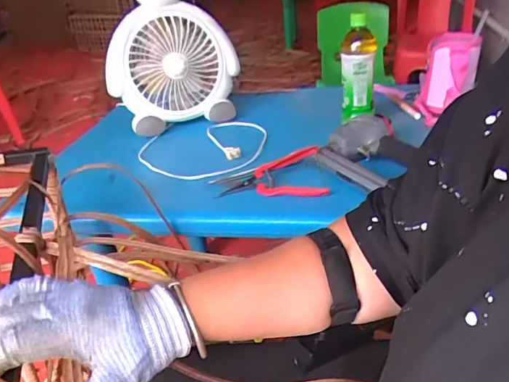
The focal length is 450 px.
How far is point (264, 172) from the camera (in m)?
0.692
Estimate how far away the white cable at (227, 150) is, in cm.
85.9
